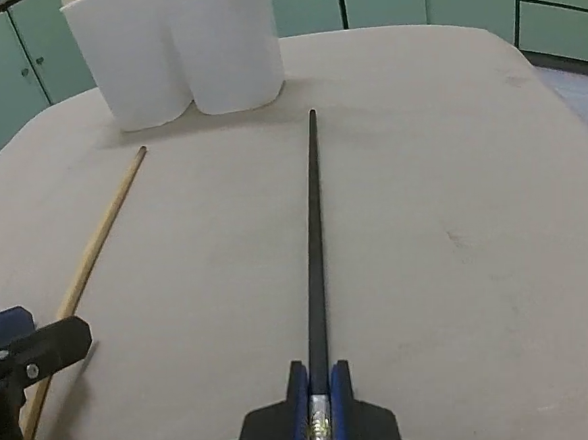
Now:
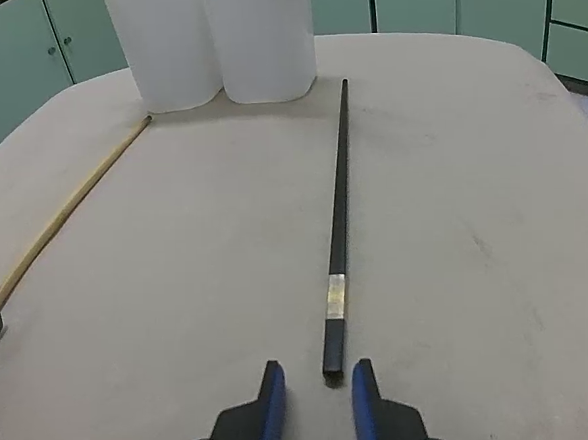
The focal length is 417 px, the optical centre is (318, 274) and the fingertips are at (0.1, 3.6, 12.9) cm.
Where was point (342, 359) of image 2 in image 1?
[326, 361]
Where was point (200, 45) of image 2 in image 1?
[166, 60]
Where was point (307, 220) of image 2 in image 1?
[285, 229]
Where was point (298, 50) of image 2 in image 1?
[263, 57]
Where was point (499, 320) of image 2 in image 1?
[480, 314]
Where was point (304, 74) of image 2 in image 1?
[272, 79]
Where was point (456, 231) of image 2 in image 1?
[433, 229]
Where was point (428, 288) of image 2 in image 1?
[408, 286]
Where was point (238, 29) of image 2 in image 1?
[202, 43]
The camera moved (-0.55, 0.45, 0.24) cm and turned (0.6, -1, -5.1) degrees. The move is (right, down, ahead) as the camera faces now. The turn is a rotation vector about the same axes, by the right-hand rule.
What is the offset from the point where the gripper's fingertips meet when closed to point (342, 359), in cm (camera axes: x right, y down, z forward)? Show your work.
Match in image 1: (326, 361)
Lens distortion: small
Corrected for the turn = (326, 361) rotated by (-0.6, 1, 5.1) degrees = (325, 366)
Parallax in x = 325 - 342 = -17 px
Pixels from centre = 325 - 318 = 7 px
Depth = (focal length * move right - pixels from centre * move ahead) / parallax = (417 * (-0.55) - 7 * 0.24) / (-17) = (-229.35 - 1.68) / (-17) = -231.03 / (-17) = 13.6 cm
Right of the camera = (x - centre x) * depth / focal length = (342 - 318) * 13.6 / 417 = 0.8 cm
Down from the camera = (y - centre y) * depth / focal length = (359 - 274) * 13.6 / 417 = 2.8 cm
Offset = (right, down, depth) - fingertips = (0.8, 2.8, 13.6) - (0.1, 3.6, 12.9) = (0.7, -0.8, 0.7) cm
Between the fingers? maybe
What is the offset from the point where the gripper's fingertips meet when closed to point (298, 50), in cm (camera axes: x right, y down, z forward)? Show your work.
Match in image 1: (263, 57)
Lens distortion: too large to triangulate
Depth: about 25.9 cm
Right of the camera: about -1.4 cm
Down from the camera: about -15.5 cm
Offset = (right, down, depth) - fingertips = (-1.4, -15.5, 25.9) - (0.1, 3.6, 12.9) = (-1.5, -19.1, 13.0) cm
Between the fingers? no
